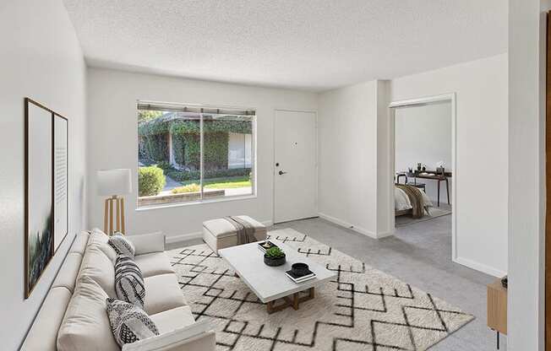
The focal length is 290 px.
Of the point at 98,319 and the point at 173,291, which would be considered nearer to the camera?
the point at 98,319

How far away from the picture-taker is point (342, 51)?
3.12 m

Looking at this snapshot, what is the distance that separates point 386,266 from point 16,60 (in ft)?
11.8

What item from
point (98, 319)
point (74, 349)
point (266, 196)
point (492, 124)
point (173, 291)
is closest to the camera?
point (74, 349)

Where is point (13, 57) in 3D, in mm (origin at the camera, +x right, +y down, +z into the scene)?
(-1001, -451, 1105)

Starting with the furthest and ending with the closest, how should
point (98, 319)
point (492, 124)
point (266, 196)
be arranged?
1. point (266, 196)
2. point (492, 124)
3. point (98, 319)

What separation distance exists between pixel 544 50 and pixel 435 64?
224 centimetres

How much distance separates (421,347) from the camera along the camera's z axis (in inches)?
78.9

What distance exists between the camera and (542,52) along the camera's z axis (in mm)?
1508

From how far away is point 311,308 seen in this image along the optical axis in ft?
8.21

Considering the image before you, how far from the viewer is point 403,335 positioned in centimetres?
213

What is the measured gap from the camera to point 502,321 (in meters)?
1.84

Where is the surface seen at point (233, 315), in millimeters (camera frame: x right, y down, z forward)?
(-350, 1171, 2418)

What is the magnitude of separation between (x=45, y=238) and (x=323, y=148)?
15.5 feet

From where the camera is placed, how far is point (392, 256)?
3715 millimetres

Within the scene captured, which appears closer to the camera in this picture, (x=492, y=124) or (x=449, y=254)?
(x=492, y=124)

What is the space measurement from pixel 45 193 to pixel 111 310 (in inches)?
28.1

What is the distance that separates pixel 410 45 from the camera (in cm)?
295

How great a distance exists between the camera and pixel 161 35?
269cm

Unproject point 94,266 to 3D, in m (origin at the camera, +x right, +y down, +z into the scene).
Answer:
(-1.12, 0.56, 1.79)

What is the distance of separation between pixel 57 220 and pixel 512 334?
2.79 metres

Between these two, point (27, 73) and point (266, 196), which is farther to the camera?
point (266, 196)

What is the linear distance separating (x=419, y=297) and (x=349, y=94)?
11.0 ft
